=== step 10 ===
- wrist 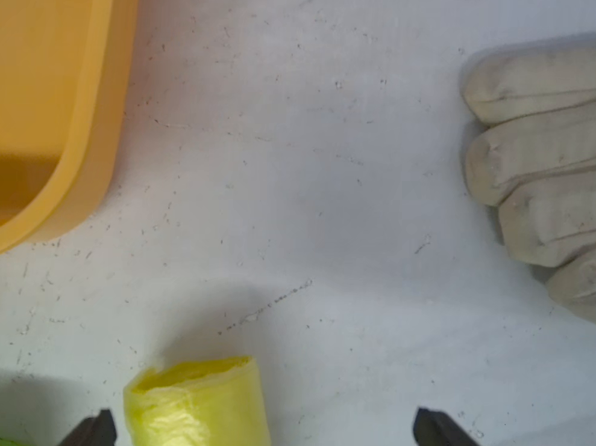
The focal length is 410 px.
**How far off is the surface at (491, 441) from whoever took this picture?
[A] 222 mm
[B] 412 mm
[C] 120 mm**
[A] 222 mm

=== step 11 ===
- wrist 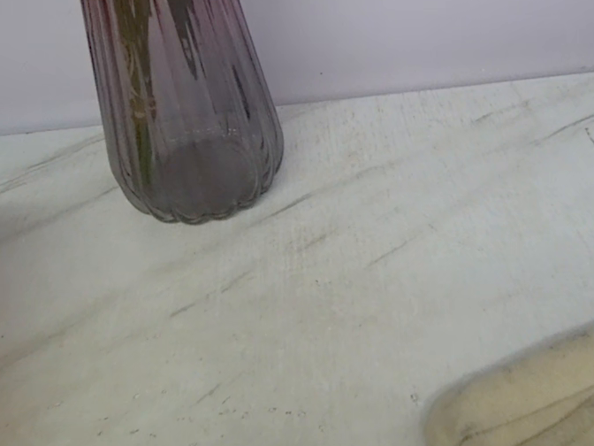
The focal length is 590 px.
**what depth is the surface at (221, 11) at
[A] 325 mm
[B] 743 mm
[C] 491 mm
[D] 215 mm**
[A] 325 mm

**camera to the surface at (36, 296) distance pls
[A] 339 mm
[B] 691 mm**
[A] 339 mm

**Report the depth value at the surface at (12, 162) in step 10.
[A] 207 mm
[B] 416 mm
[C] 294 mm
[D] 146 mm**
[A] 207 mm

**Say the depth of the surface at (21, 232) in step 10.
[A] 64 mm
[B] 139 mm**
[B] 139 mm

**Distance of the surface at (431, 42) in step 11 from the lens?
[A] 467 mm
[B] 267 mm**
[A] 467 mm

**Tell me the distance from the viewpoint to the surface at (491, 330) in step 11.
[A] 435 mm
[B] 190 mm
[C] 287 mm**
[C] 287 mm

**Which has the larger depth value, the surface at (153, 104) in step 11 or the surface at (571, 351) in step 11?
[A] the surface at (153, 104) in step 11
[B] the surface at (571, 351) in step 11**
[A] the surface at (153, 104) in step 11

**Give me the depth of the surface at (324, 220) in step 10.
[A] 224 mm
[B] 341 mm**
[A] 224 mm

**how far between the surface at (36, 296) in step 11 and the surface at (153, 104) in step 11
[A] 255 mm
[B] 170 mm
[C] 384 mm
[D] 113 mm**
[D] 113 mm

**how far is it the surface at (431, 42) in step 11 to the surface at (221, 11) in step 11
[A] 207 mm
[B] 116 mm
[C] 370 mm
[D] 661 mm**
[A] 207 mm

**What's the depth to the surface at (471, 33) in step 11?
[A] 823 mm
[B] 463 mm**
[B] 463 mm

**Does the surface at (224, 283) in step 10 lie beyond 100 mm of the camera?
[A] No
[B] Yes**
[B] Yes

